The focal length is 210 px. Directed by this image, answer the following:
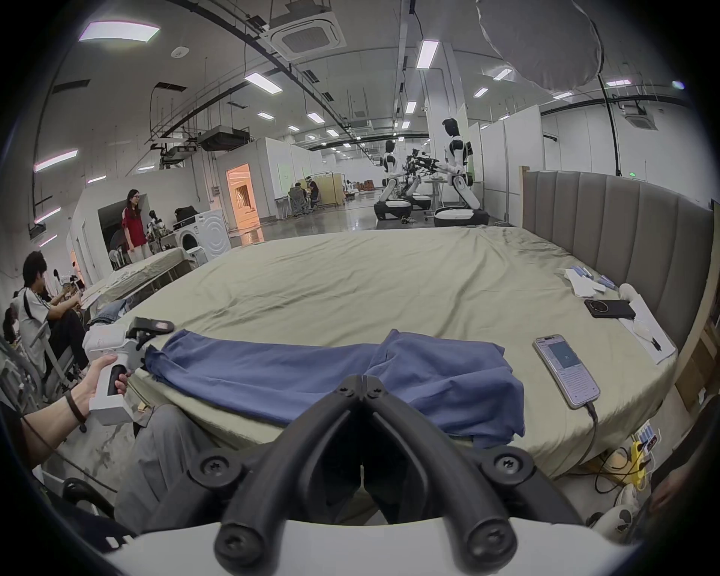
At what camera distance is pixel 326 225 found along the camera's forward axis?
472.0 cm

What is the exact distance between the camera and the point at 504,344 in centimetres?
30.3

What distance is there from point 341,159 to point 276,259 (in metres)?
8.073

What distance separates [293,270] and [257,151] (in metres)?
7.748

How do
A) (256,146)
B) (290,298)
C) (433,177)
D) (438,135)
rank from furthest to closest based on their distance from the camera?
(256,146)
(438,135)
(433,177)
(290,298)

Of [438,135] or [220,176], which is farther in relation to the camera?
[220,176]

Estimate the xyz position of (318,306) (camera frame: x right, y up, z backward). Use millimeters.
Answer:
(-96, -41, -490)

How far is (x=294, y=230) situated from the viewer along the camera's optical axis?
4.767 metres

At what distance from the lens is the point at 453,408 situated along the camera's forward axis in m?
0.187

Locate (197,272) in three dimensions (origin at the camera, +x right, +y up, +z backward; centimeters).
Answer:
(-90.9, 8.9, -97.1)

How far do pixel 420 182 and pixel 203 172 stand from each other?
725.0 cm

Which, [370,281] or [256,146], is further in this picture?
[256,146]

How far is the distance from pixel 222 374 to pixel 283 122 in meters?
9.542

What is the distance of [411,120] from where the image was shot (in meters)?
6.398

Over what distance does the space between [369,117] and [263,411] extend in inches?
373.54

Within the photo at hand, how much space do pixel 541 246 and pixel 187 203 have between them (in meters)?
8.806

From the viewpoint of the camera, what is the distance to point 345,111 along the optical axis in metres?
6.585

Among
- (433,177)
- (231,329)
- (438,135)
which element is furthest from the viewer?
(438,135)

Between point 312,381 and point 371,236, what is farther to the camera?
point 371,236

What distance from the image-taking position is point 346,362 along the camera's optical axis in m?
0.308

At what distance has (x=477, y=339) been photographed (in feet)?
1.072

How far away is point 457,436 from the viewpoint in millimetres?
181

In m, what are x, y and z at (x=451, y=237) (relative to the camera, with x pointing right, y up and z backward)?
(0.428, 0.238, -0.916)
